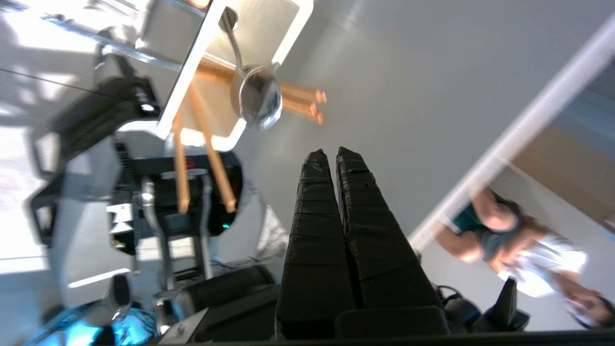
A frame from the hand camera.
Query: the point at 208,96 vs the point at 104,86, which is further away
Reply in plain English.
Result: The point at 104,86 is the farther one.
Query: The point at 105,196 or the point at 582,67: which one is farther away from the camera? Reply in plain English.
Result: the point at 105,196
Query: What's the straight distance from the point at 208,96 over to the point at 104,86 (centimetres)? A rough figure will do. Reply in plain English.
Result: They're about 51 cm apart.
Query: The point at 107,150 nearer to the lens than the point at 245,39? Reply YES or NO.
Result: NO
Query: distance camera the point at 503,67
I need it in centimetres. A rough figure will do. Reply in plain English.
Result: Close to 17 cm.
